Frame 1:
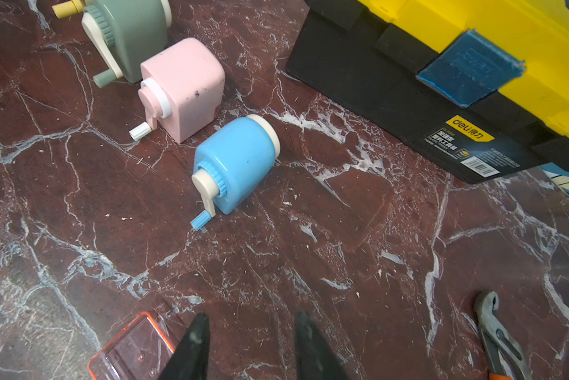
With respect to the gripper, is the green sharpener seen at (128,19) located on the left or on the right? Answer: Left
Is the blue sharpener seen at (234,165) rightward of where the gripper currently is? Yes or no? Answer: No
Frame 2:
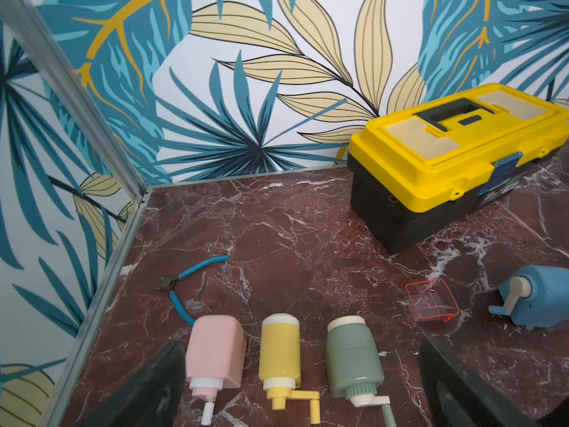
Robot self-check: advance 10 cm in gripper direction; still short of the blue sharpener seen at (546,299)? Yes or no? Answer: Yes
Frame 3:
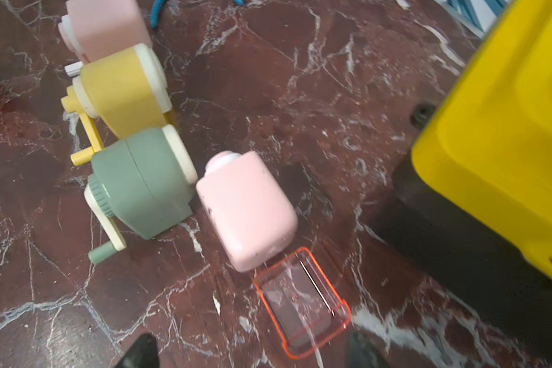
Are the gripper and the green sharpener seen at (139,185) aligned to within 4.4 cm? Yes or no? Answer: No
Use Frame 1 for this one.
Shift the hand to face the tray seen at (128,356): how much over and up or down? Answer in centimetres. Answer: Left by 10.7 cm, down by 13.5 cm
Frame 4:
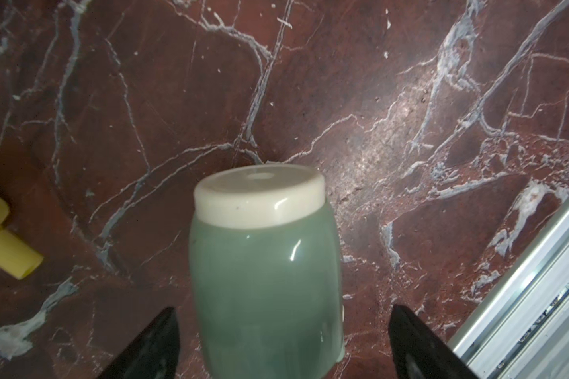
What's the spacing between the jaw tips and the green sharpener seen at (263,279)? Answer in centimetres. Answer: About 2.3 cm
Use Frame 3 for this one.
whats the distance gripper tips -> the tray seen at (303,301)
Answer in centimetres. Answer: About 18.4 cm
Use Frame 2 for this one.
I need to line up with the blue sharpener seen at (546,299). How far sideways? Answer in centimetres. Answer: Right by 31.5 cm
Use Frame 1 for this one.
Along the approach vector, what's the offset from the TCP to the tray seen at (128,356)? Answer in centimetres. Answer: About 6.8 cm
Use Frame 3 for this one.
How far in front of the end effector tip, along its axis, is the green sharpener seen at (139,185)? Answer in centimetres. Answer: About 13.4 cm
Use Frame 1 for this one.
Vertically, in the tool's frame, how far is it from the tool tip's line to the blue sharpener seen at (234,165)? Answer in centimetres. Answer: Up by 0.6 cm
